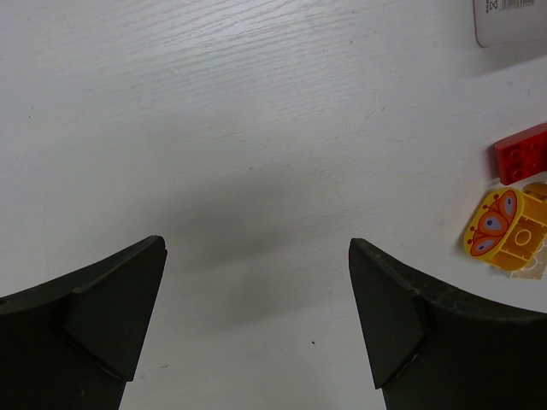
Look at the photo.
how much further forward from the fingertips to the red brick -> ~11.6 cm
left or right to line up w/ the red brick? -> right
